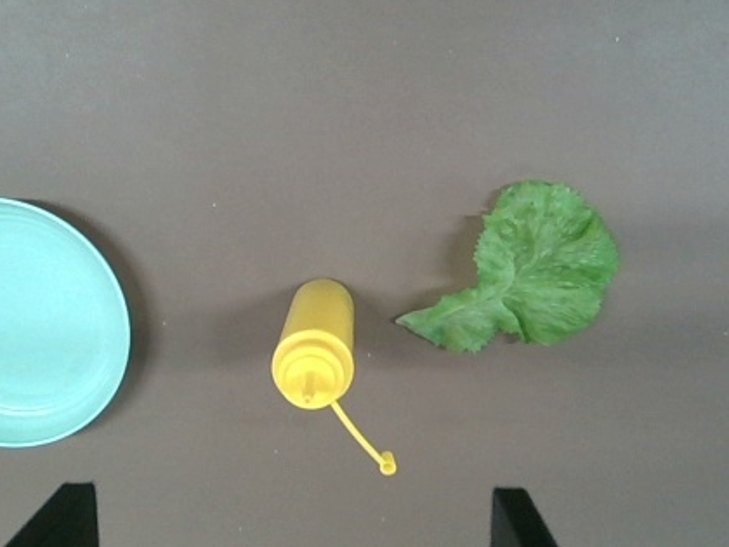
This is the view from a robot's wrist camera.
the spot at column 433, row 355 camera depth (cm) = 53.3
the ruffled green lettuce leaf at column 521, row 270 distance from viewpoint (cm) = 50.4
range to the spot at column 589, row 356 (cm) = 53.4
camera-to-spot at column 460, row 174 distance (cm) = 49.8
